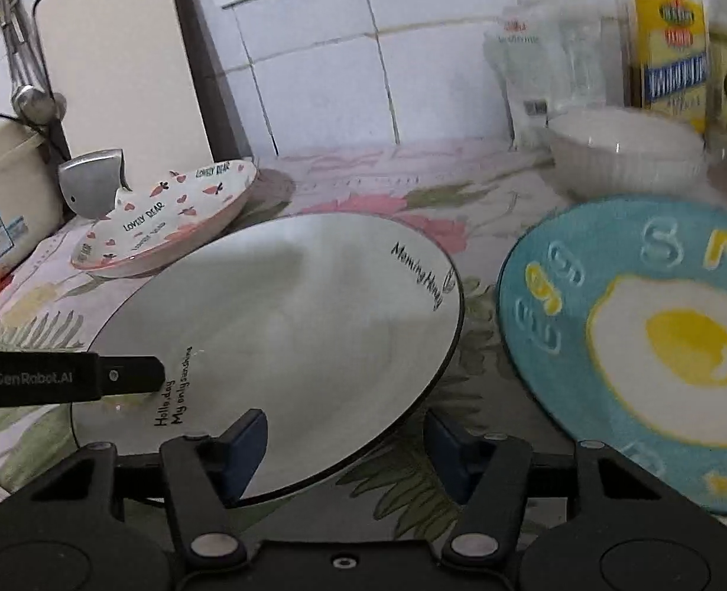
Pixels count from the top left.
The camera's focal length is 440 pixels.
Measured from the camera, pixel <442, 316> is 18 centimetres away.
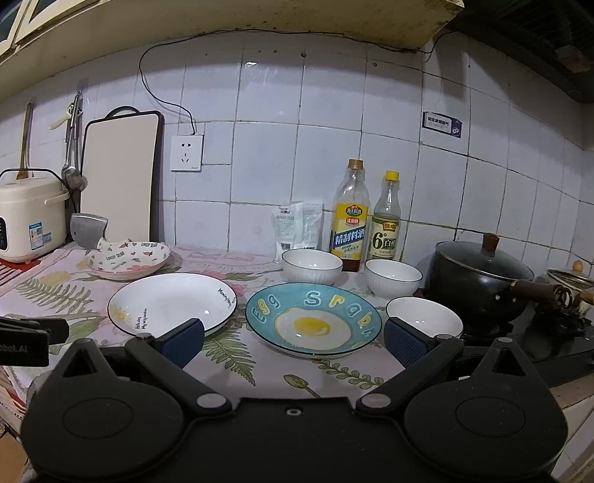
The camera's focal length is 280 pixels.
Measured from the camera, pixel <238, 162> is 65 centimetres away.
